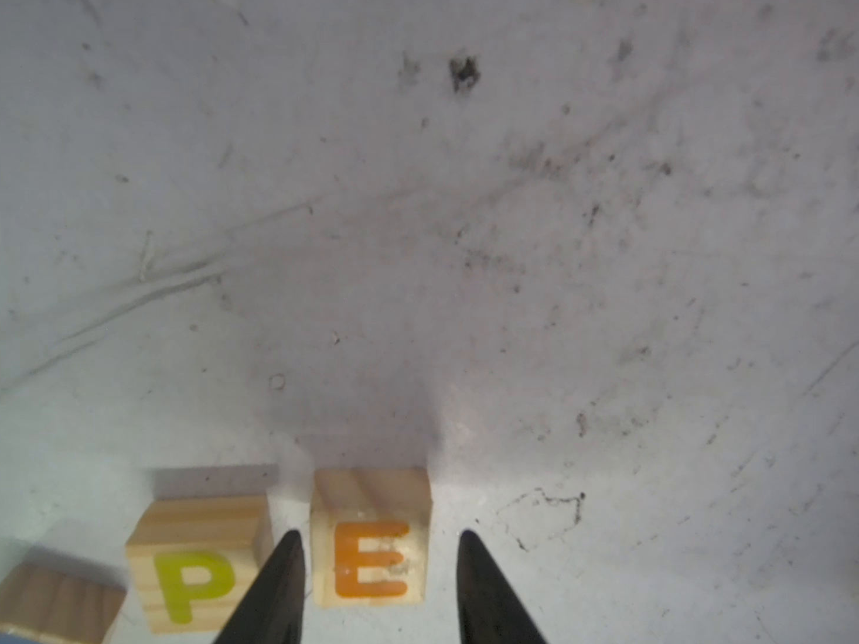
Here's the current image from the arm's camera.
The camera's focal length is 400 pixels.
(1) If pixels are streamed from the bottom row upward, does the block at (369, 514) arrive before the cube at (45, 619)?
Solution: no
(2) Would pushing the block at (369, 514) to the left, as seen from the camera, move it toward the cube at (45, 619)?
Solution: yes
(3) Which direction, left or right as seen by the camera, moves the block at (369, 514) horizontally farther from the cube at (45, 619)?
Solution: right
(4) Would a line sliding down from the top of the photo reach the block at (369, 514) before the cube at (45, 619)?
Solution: yes
